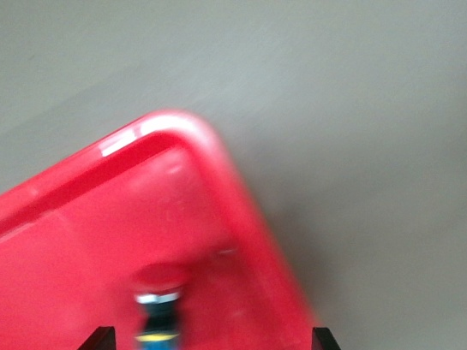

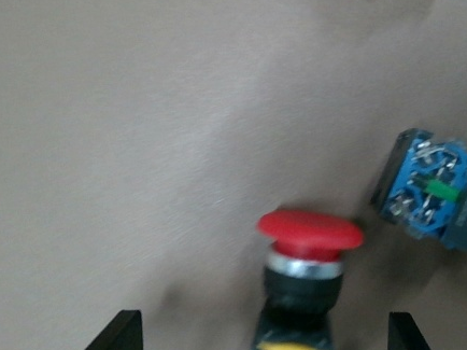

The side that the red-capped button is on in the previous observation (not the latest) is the left.
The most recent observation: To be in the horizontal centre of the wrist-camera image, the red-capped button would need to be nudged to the left.
